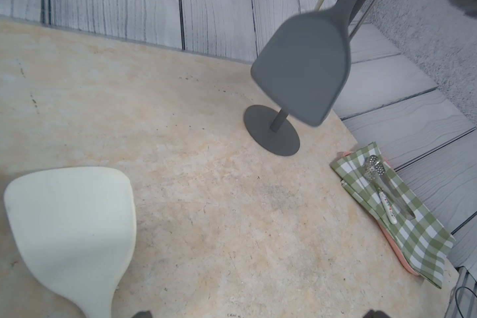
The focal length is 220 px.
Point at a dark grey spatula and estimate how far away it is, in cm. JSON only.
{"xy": [300, 69], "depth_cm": 25.9}
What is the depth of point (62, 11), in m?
0.34
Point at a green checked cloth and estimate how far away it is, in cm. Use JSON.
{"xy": [425, 241], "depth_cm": 53.2}
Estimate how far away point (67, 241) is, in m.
0.21
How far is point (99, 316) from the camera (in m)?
0.20
